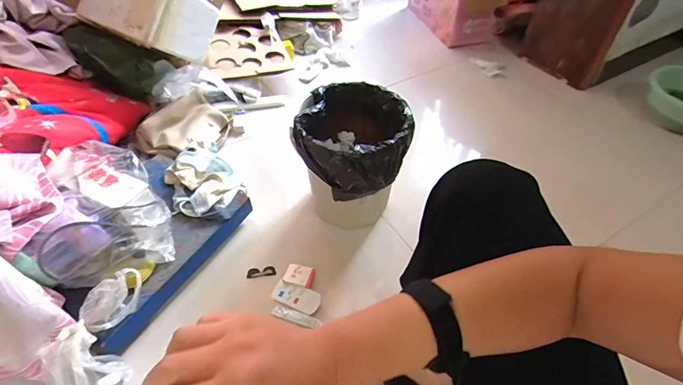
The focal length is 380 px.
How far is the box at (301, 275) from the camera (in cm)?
84.3
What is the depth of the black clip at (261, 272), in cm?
85.7
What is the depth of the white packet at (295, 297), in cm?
81.0
